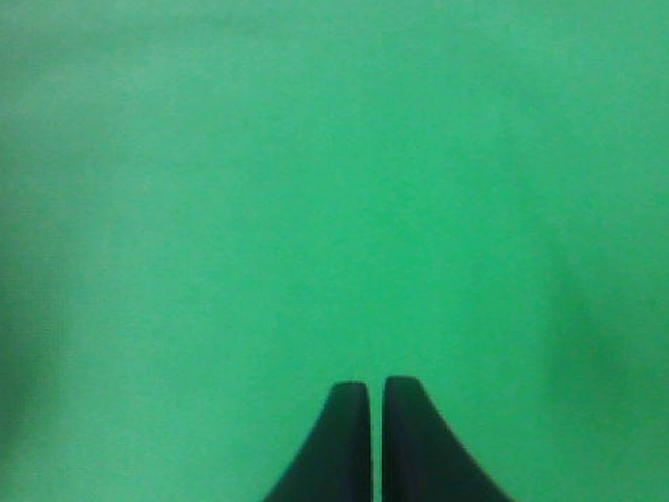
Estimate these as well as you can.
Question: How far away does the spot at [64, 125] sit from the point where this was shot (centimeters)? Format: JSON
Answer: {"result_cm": 27.3}

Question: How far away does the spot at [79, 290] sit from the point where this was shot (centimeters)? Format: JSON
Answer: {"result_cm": 26.9}

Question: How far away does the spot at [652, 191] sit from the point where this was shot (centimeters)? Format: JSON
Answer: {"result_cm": 21.2}

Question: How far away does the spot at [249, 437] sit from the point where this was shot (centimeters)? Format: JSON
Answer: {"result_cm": 24.3}

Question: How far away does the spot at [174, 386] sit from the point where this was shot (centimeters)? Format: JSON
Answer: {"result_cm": 25.4}

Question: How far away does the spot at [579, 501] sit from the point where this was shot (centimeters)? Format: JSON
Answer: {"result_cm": 20.9}

